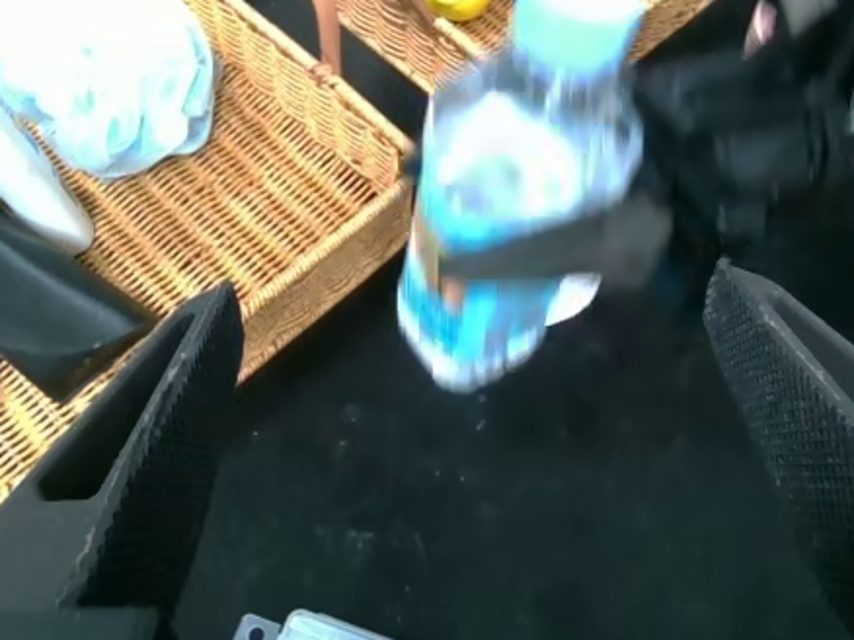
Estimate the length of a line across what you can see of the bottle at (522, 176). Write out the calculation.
True size: about 6.4 cm
Opposite edges: (424, 161), (625, 192)
Apparent size = sqrt((625 - 424)^2 + (192 - 161)^2) = 203 px
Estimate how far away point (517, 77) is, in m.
0.177
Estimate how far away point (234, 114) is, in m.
0.428
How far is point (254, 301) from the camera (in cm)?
30.9
